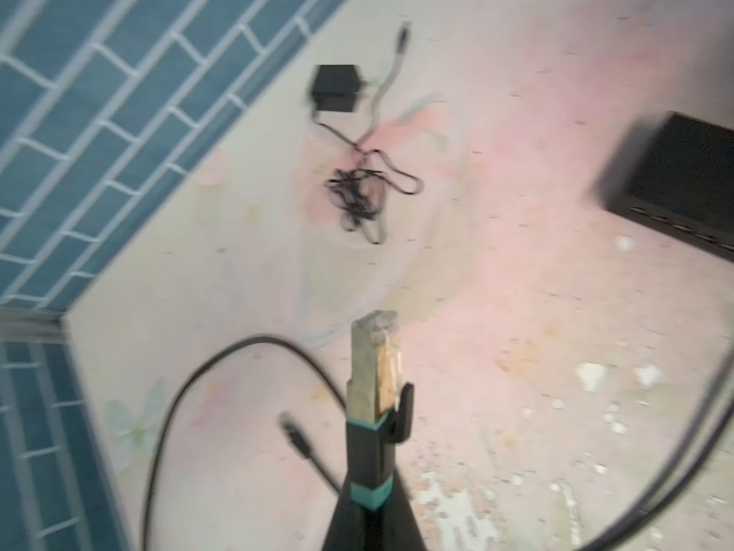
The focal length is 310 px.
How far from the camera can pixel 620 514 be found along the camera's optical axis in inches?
8.01

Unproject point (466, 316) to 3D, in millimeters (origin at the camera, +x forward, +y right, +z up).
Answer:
(270, 88, -35)

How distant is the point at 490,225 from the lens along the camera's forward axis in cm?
28.1

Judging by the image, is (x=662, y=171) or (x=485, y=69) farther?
(x=485, y=69)

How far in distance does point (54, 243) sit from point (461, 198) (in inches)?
20.65

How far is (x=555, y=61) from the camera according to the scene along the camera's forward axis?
297mm

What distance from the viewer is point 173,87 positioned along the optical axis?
38.9 cm

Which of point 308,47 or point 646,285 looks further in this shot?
point 308,47

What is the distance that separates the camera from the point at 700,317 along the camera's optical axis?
8.54 inches

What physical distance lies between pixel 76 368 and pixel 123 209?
0.24 meters

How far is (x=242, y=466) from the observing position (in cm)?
31.1

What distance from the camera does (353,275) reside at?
1.038 ft

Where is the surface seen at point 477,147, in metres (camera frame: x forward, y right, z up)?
(0.303, 0.106, 0.112)

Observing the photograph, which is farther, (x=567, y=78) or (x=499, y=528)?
(x=567, y=78)

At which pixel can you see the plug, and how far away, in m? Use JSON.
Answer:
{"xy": [297, 438], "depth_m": 0.291}

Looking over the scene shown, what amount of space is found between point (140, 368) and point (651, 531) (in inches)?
20.68

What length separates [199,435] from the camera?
0.34 metres

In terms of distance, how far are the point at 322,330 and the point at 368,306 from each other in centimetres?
5.4
